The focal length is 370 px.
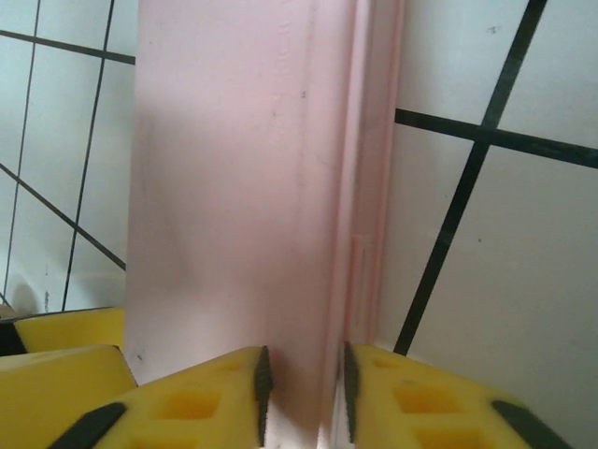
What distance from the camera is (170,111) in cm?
12.2

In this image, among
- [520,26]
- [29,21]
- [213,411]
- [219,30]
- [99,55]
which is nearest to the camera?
[213,411]

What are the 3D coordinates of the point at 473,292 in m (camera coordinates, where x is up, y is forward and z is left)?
(-0.016, 0.093, -0.044)

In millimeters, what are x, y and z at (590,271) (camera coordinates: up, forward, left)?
(-9, 79, -64)

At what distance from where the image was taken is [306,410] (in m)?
0.094

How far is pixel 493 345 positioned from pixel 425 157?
0.167 feet

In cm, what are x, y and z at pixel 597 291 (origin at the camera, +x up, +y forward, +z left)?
(-1.4, 7.9, -6.4)

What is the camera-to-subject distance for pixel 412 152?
0.102 m

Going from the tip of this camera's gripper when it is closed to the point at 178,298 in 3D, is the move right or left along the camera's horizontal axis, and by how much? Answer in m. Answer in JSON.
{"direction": "left", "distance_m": 0.042}

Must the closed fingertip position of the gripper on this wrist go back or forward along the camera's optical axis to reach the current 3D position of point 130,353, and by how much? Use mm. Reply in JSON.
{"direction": "forward", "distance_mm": 41}

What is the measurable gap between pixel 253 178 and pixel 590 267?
0.082 metres

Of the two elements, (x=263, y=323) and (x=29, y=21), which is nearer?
(x=263, y=323)

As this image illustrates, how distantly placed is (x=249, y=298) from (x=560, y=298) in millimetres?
76

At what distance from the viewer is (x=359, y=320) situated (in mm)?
102

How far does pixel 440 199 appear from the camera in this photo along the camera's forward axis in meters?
0.098

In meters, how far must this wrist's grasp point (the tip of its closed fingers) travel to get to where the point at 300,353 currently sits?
0.003

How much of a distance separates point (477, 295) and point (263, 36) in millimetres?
88

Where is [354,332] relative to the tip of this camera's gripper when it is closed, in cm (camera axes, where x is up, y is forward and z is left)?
(0.6, 0.6, -1.3)

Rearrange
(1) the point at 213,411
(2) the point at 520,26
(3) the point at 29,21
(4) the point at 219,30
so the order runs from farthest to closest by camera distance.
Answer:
(3) the point at 29,21, (4) the point at 219,30, (2) the point at 520,26, (1) the point at 213,411

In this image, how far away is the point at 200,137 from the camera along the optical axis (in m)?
0.115

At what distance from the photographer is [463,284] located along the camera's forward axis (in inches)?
3.72

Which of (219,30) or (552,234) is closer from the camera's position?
(552,234)

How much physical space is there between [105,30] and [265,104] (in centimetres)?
15.5

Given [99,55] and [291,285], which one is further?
[99,55]

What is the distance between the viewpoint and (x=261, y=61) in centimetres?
10.0

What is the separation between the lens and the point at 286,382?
3.79 inches

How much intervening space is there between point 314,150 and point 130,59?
0.143 meters
